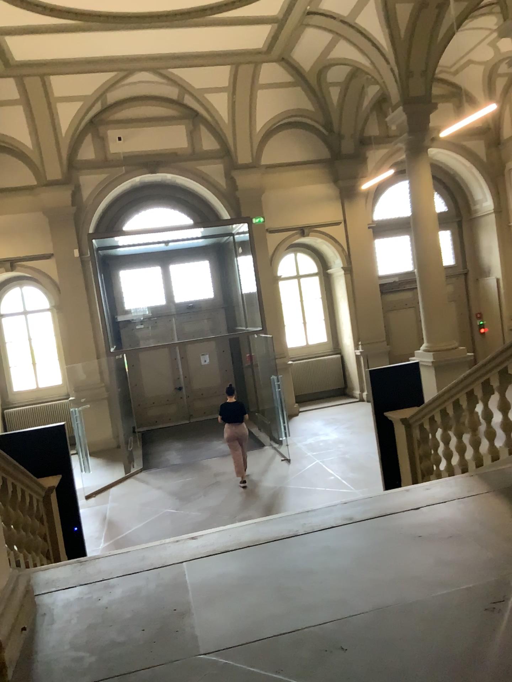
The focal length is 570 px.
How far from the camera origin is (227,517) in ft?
15.5

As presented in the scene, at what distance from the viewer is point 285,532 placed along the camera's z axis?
12.2 ft

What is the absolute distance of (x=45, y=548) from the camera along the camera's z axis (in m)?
4.27

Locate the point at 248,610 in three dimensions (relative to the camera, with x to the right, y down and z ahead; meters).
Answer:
(-0.05, 1.36, 2.84)

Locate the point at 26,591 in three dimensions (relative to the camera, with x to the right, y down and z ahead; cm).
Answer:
(-124, 136, 305)

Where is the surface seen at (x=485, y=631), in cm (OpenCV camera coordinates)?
(97, 125, 243)

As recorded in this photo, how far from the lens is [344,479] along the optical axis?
4.97 meters

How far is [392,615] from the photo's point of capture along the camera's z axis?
2.63m

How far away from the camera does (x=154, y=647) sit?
2656 millimetres

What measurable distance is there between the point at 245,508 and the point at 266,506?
186 millimetres

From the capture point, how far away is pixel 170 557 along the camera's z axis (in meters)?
3.59

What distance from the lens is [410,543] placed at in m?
3.33

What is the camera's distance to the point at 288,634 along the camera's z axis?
8.52ft

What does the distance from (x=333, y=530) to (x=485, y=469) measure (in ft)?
4.60
